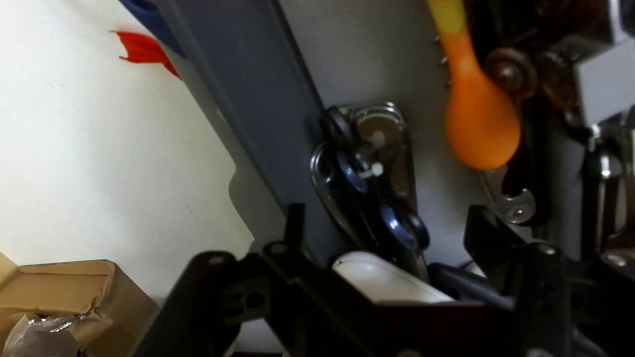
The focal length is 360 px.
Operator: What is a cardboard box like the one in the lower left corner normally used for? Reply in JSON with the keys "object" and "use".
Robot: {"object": "cardboard box", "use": "storing or shipping items"}
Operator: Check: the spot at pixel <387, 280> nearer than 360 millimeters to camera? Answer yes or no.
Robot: Yes.
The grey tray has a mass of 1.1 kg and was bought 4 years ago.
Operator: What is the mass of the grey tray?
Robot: 1.1 kg
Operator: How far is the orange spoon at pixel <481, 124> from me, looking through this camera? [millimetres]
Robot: Around 128 millimeters.
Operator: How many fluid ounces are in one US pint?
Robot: 16 fluid ounces
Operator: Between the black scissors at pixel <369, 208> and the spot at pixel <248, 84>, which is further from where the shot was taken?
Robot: The black scissors.
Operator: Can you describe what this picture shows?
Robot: A view past a dark gripper shows a grey tray holding kitchen utensils, including an orange one, on a white surface with an open cardboard box at the lower left.
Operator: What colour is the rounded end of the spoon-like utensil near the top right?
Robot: The rounded end is orange.
